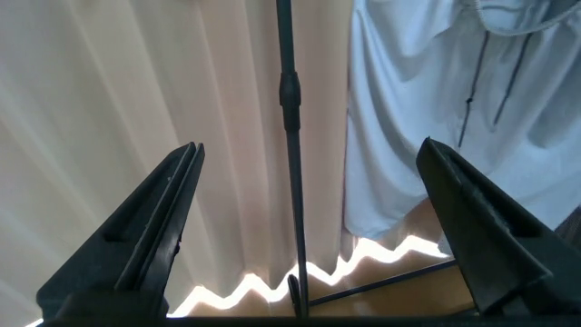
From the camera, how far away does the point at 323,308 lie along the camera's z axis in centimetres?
102.7

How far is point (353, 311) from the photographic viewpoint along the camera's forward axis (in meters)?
1.014

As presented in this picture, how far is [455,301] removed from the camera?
1.016 metres

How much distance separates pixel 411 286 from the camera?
1.079 meters
